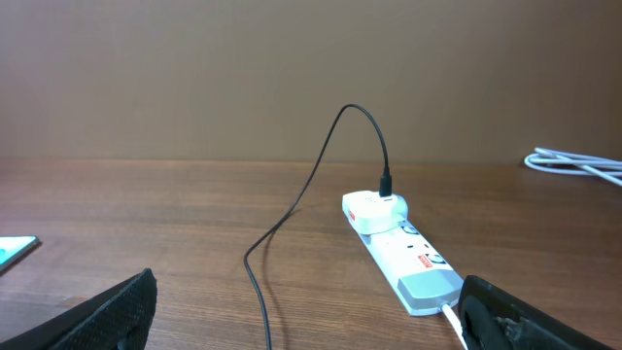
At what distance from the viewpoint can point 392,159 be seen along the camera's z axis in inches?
24.14

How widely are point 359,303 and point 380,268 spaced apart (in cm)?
5.6

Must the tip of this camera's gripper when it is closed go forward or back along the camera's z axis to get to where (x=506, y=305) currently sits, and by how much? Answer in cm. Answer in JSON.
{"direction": "back", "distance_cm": 2.1}

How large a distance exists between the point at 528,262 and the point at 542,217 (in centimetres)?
11.2

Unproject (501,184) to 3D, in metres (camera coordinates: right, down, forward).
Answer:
(0.318, 0.017, 0.514)

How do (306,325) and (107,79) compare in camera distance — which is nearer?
(306,325)

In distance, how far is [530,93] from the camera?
20.75 inches

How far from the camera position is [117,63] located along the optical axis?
60.4 centimetres

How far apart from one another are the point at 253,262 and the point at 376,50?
1.295 feet

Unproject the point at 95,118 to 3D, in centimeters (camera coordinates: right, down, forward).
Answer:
(-45.1, -11.9, 66.3)

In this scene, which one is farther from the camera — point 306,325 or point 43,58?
point 43,58

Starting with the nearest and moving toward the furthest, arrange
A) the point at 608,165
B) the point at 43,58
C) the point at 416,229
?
the point at 416,229
the point at 608,165
the point at 43,58

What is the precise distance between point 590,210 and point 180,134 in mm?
707

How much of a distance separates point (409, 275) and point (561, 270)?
0.583ft

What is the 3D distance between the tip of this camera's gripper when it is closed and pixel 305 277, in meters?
0.27

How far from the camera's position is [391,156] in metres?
0.61

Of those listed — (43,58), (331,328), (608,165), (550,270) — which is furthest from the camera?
(43,58)

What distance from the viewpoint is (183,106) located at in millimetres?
623

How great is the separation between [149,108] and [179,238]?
340 mm

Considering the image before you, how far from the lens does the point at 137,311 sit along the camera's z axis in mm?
85

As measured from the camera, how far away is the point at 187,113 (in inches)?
24.77

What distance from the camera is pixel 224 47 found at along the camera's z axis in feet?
1.85

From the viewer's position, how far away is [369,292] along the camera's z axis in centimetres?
32.6

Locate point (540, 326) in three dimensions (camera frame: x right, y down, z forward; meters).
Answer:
(0.048, 0.031, 0.064)

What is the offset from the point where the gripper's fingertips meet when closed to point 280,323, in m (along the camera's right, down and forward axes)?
(-0.026, 0.106, 0.202)

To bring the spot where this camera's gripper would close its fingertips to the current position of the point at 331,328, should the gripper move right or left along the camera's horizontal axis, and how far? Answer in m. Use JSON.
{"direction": "right", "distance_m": 0.022}

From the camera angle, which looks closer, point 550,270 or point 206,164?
point 550,270
